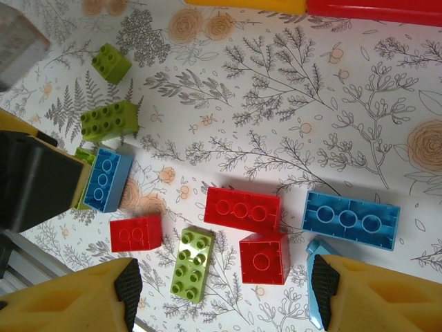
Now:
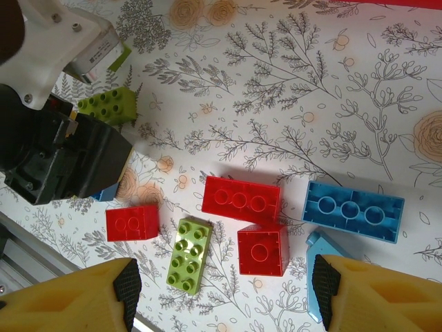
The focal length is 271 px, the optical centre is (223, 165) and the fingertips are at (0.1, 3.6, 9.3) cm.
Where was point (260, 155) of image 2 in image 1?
[259, 166]
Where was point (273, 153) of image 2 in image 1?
[272, 163]
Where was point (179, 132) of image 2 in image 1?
[180, 143]
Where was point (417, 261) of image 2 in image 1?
[414, 266]
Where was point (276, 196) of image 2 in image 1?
[276, 206]
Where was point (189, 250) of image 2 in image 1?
[192, 259]
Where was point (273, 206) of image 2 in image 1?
[273, 215]
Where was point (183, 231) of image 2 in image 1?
[186, 241]
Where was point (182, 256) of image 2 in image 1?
[186, 265]
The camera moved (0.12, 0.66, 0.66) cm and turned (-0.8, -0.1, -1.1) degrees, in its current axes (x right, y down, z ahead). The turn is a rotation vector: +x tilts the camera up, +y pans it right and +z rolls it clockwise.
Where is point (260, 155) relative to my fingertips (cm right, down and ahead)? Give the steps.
Match in image 1: (259, 166)
Lens distortion: small
Corrected for the turn = (259, 166) rotated by (0.8, 0.1, 1.1) degrees = (259, 163)
Parallax in y = 163 - 155 = 8 px, too small to triangulate
Depth: about 24.2 cm
Right of the camera = (x - centre x) * depth / focal length = (260 - 223) * 24.2 / 271 = 3.3 cm
Down from the camera = (y - centre y) * depth / focal length = (155 - 165) * 24.2 / 271 = -0.9 cm
From the fingertips = (right, down, depth) - fingertips = (3.3, -0.9, 24.2) - (0.1, 3.6, 9.3) = (3.2, -4.5, 14.9) cm
Would the fingertips close on that exact spot? no
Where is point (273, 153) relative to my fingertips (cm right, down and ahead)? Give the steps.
Match in image 1: (272, 163)
Lens distortion: small
Corrected for the turn = (272, 163) rotated by (0.8, 0.1, 1.1) degrees = (273, 160)
Parallax in y = 160 - 153 = 7 px, too small to triangulate
Depth: about 23.8 cm
Right of the camera = (x - centre x) * depth / focal length = (273 - 223) * 23.8 / 271 = 4.4 cm
Down from the camera = (y - centre y) * depth / focal length = (153 - 165) * 23.8 / 271 = -1.1 cm
From the fingertips = (right, down, depth) - fingertips = (4.4, -1.1, 23.8) - (0.1, 3.6, 9.3) = (4.3, -4.7, 14.5) cm
Would the fingertips close on that exact spot? no
